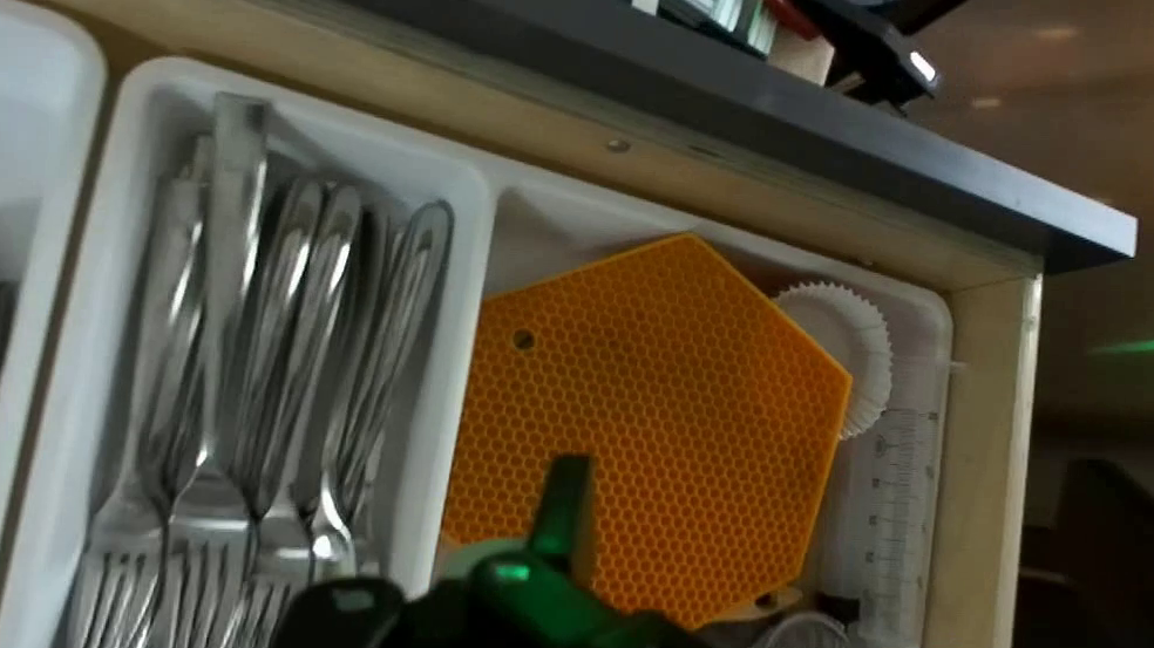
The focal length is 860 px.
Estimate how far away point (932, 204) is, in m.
0.36
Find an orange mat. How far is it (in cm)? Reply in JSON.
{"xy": [656, 429], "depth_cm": 37.6}
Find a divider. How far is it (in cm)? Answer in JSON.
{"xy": [456, 359], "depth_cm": 32.6}
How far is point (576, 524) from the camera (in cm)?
13.1
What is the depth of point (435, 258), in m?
0.34
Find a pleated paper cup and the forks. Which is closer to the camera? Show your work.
Pleated paper cup: at (866, 353), depth ≈ 40.6 cm
Forks: at (212, 512), depth ≈ 30.0 cm
Compare the depths: 30.0 < 40.6
Closer to the camera: forks
